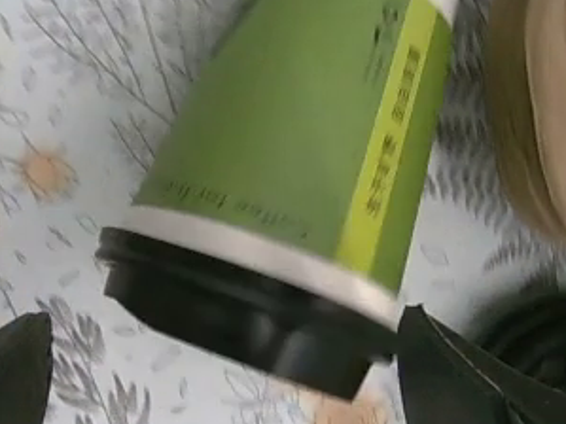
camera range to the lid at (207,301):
174 mm.
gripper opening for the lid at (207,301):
21 mm.
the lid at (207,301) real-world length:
71 mm.
